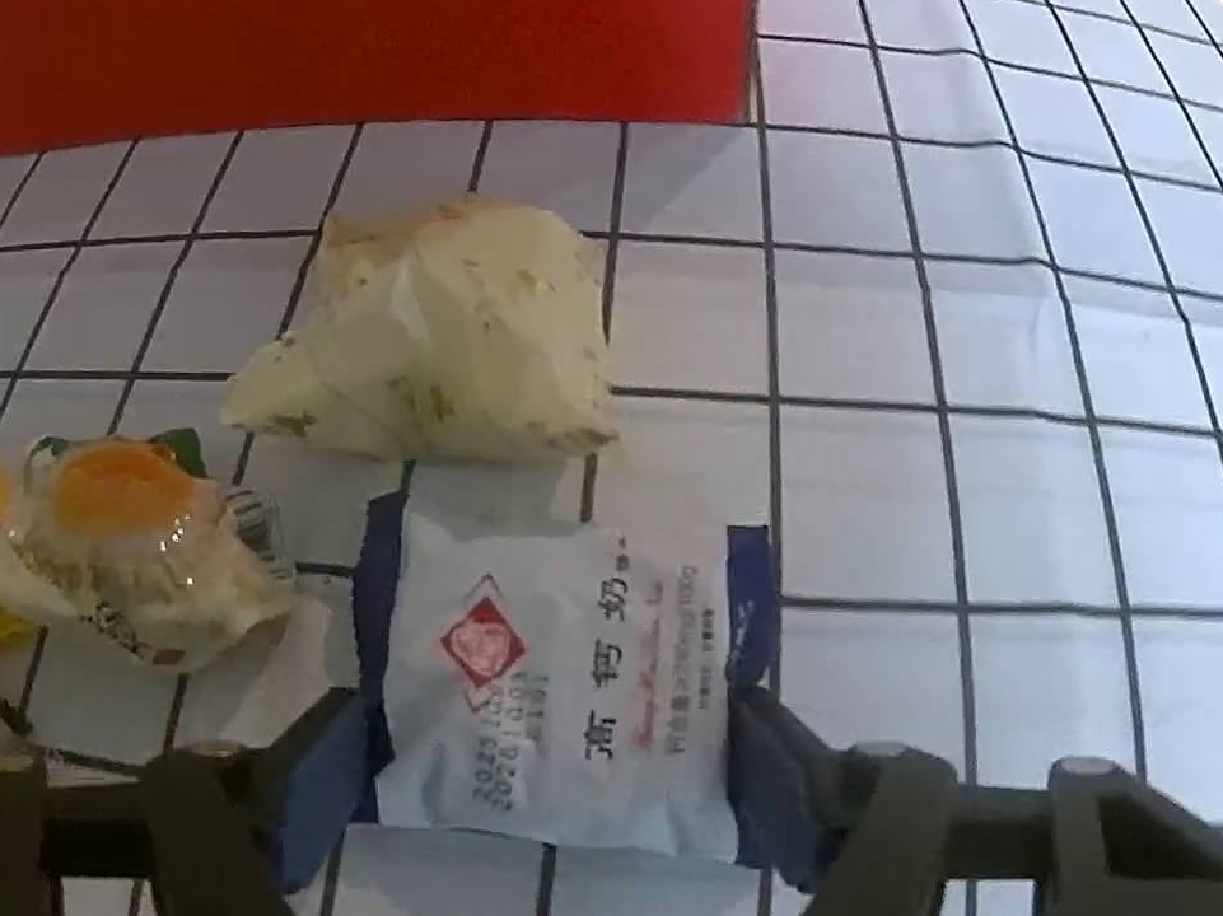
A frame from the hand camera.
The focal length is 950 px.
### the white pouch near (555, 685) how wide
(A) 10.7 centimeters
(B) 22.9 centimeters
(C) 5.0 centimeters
C

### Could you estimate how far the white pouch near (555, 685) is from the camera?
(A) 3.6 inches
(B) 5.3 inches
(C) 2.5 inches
B

